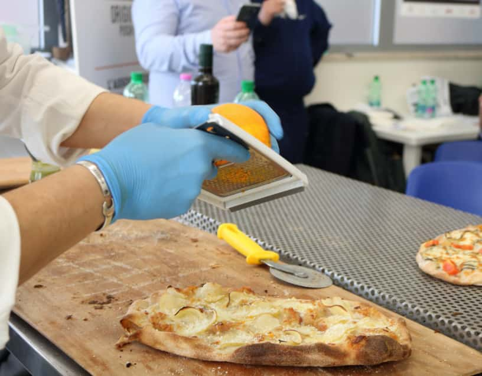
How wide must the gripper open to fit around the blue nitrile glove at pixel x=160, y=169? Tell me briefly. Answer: Maybe 4.2 inches.
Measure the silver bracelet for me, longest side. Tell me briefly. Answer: That's around 2.7 inches.
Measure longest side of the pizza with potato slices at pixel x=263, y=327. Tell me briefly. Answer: 12.7 inches end to end.
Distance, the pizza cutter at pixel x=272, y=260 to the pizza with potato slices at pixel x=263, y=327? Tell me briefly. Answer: Around 7.9 inches, point to point.
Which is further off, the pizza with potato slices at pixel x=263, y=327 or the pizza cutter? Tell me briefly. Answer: The pizza cutter, by depth.
